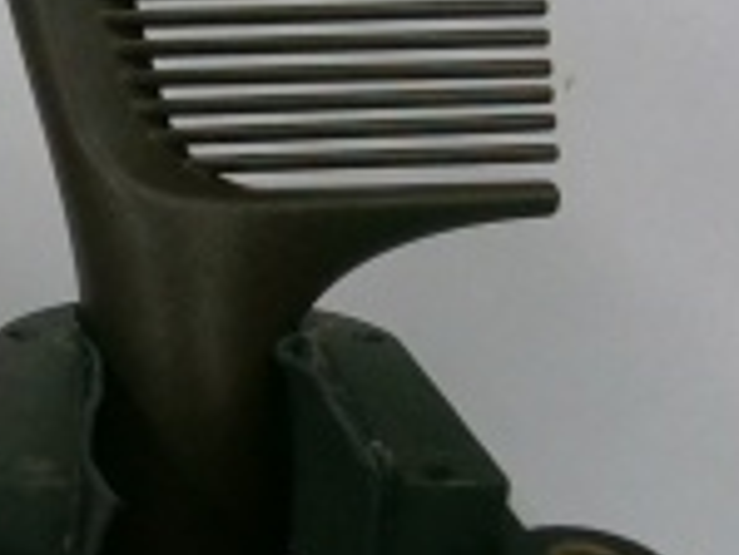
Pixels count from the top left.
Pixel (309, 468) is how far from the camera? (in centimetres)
8.8 centimetres.
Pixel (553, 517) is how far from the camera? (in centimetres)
17.7 centimetres.
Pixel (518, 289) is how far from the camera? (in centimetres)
19.1 centimetres.
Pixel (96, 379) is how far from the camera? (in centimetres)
8.7 centimetres.
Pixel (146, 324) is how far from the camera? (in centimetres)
8.9 centimetres.
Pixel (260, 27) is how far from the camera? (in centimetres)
9.3 centimetres.
